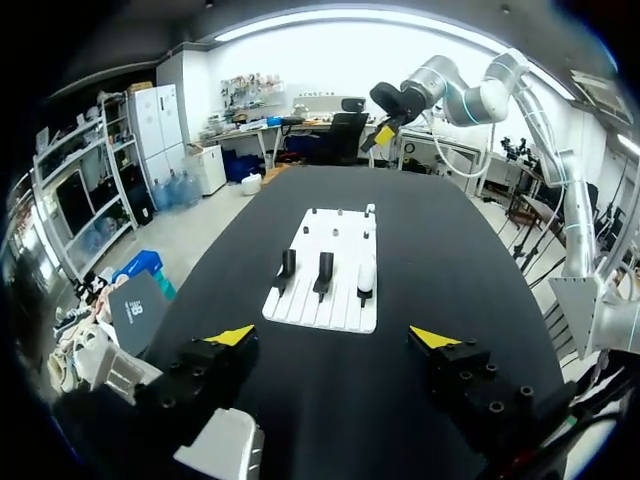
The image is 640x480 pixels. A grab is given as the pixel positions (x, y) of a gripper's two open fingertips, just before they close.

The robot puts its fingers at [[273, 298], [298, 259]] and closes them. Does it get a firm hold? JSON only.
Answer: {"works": true}

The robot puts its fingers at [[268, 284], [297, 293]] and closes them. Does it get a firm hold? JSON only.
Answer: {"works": true}

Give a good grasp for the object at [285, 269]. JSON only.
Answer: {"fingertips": [[269, 273], [305, 280]]}

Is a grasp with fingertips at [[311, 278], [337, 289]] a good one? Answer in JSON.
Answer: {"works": true}

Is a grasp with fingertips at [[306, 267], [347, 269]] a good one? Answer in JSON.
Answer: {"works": true}

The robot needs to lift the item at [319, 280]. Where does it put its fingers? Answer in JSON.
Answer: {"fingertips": [[311, 281], [338, 283]]}

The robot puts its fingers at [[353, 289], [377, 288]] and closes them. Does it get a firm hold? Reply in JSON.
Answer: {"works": true}

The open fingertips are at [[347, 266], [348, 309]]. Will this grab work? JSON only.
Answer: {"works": false, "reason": "slips"}

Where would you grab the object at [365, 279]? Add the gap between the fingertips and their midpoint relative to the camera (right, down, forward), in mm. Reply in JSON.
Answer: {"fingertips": [[349, 286], [380, 287]], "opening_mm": 42, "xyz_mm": [41, 48, 285]}

